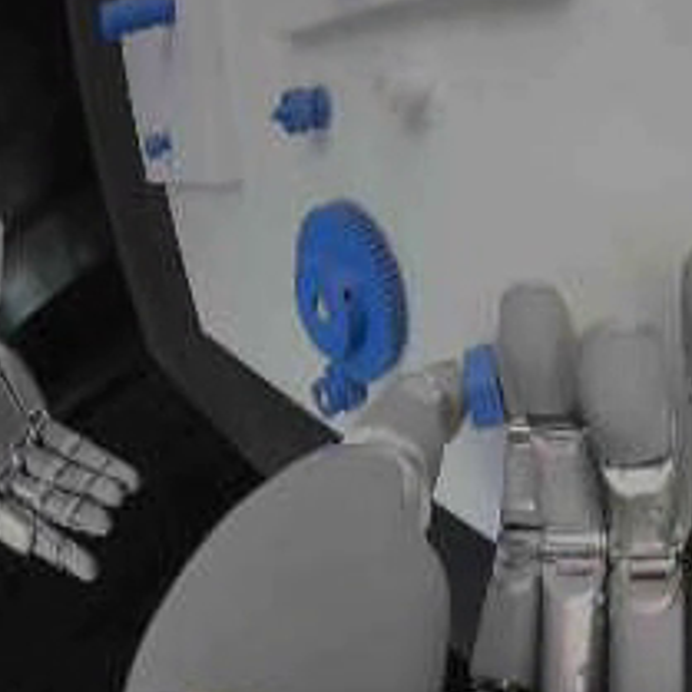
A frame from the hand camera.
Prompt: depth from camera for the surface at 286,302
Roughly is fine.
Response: about 0.25 metres

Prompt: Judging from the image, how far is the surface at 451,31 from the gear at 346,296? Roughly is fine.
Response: about 0.09 metres

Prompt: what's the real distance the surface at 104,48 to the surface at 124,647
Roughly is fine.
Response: about 0.71 metres

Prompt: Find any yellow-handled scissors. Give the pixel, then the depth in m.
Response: No yellow-handled scissors in view, so I can't say.

